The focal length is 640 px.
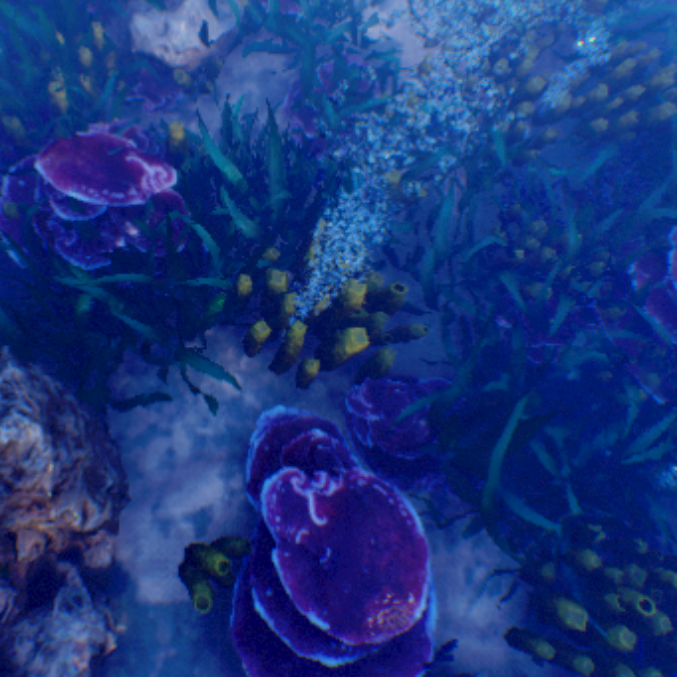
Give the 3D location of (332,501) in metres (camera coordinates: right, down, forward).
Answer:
(-0.06, 0.98, 4.02)

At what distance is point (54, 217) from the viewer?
4.52 m

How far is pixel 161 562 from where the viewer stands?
4.12 m

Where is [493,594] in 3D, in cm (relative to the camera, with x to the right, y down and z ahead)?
(107, 183, 499)

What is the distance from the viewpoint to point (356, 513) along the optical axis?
4.03 m

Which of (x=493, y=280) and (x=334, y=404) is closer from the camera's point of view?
(x=334, y=404)

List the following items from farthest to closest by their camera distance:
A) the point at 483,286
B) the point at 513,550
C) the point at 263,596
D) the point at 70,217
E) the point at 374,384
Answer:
the point at 483,286
the point at 374,384
the point at 513,550
the point at 70,217
the point at 263,596

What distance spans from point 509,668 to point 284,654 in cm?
178

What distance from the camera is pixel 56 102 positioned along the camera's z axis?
5249 mm

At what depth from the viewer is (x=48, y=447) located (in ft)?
9.23

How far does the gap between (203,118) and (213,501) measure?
3.70 m

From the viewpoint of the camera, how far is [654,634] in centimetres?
503

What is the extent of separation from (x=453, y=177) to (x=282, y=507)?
3.65m

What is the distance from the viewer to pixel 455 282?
5935 millimetres

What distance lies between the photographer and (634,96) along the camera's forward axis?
18.9 feet

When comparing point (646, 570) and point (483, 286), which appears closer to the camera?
point (646, 570)

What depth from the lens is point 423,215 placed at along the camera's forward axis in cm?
607

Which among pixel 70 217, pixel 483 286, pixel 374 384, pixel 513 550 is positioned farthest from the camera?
pixel 483 286

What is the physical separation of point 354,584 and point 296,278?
2.17 meters

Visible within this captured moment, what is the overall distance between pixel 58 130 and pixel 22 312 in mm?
2016

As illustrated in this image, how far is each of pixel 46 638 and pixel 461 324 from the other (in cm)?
367

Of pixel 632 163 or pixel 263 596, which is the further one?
pixel 632 163

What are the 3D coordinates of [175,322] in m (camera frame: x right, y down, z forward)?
(-1.25, -0.13, 4.69)
